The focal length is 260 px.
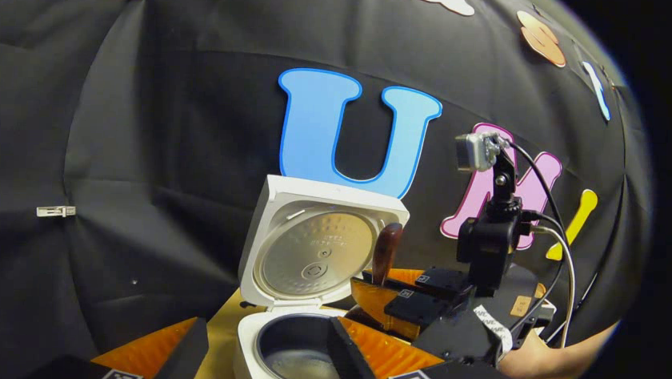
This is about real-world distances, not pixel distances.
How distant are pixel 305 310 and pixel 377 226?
213mm

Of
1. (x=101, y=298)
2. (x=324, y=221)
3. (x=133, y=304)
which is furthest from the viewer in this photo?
(x=133, y=304)

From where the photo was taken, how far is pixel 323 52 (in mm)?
463

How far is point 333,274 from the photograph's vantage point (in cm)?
41.1

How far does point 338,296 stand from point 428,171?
1.122 feet

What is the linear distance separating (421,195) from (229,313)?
56.1cm

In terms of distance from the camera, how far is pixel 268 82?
471mm

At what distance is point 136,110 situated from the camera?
1.444 ft

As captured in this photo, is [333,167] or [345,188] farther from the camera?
[333,167]

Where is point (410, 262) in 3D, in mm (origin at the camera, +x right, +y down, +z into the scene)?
(190, 195, 592)

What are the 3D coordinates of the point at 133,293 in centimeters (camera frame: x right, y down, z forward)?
(-53.4, 32.4, 47.8)

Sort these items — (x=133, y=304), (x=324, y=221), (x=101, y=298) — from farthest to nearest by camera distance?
(x=133, y=304)
(x=101, y=298)
(x=324, y=221)

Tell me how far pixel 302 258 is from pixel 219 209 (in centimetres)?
28.7

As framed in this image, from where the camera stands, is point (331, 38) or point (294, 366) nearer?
point (294, 366)

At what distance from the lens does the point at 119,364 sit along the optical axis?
50 millimetres

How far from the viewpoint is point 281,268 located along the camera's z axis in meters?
0.351

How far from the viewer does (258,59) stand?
45.7 centimetres

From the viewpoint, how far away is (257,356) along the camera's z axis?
0.261 m

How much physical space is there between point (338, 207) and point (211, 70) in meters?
0.433

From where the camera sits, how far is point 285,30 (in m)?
0.445

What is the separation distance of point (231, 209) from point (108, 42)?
0.580 m

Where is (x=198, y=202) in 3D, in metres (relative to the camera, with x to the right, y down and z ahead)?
(-0.316, 0.031, 0.528)
